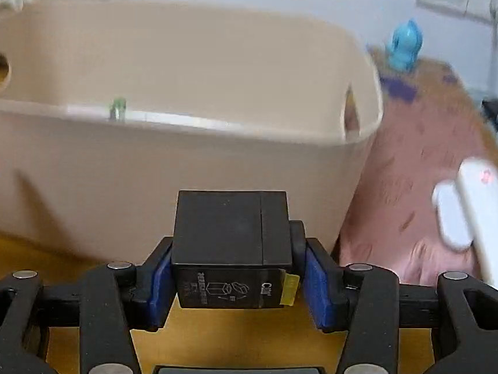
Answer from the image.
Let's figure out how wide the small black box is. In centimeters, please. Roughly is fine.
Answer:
Roughly 3 centimetres.
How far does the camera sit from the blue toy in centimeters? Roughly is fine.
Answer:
Somewhere near 58 centimetres.
